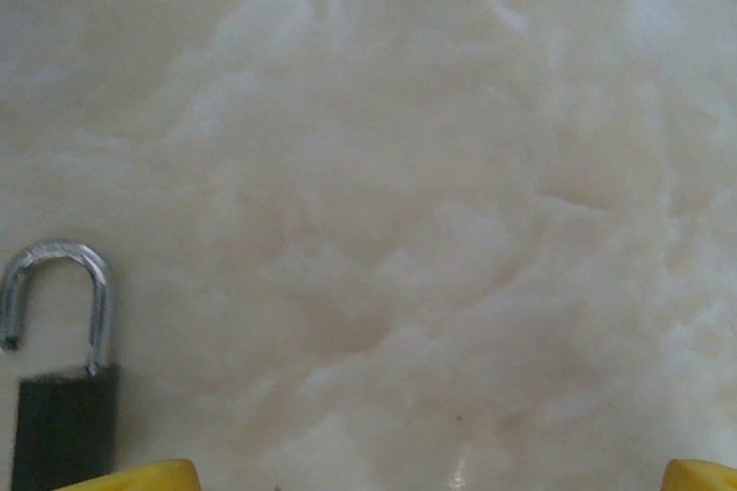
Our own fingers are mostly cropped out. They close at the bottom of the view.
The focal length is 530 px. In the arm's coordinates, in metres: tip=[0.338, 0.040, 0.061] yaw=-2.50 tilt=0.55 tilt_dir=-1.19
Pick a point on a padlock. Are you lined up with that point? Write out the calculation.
Padlock: at (60, 410)
Where the gripper would land: (400, 431)
Error right in the picture ~ -0.072 m
Error up in the picture ~ 0.012 m
Picture right, in the arm's axes = (cos(yaw), sin(yaw)) = (cos(-2.50), sin(-2.50)) = (-0.801, -0.598)
Picture up, in the arm's axes = (-sin(yaw), cos(yaw)) = (0.598, -0.801)
Move = error right * picture right + error up * picture up = -0.072 * (-0.801, -0.598) + 0.012 * (0.598, -0.801) = (0.065, 0.033) m
Goal = tip + move = (0.338, 0.040) + (0.065, 0.033) = (0.403, 0.073) m
Distance to move = sqrt(0.065**2 + 0.033**2) = 0.073 m
Lined up (within 0.02 m)? 0.073 >= 0.02, so no
